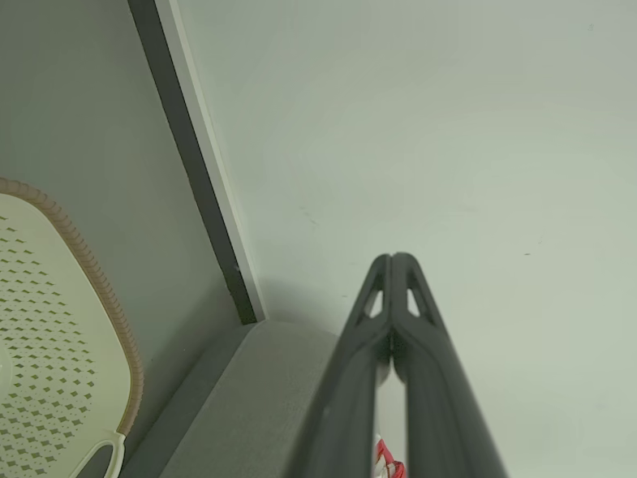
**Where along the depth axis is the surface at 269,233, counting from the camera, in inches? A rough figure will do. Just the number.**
29

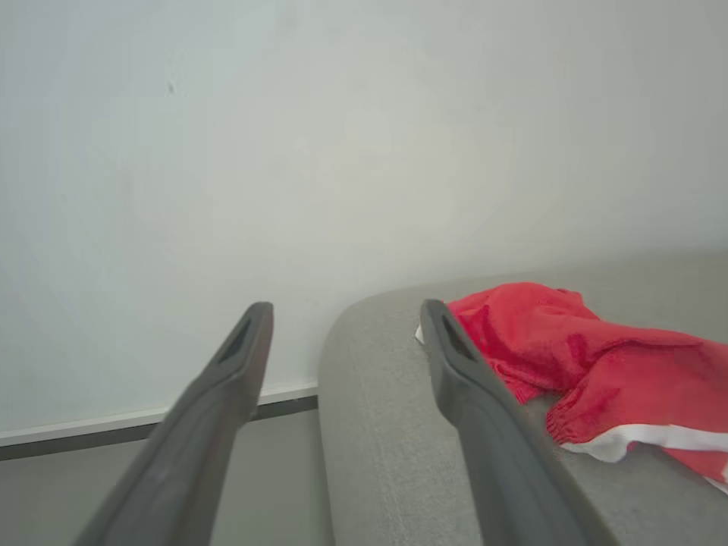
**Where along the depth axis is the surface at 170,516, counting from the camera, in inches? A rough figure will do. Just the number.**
2

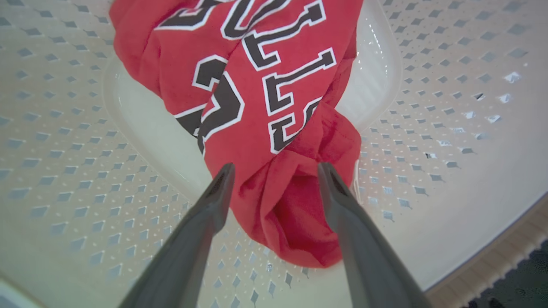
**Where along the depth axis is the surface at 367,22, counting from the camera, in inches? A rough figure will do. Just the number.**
8

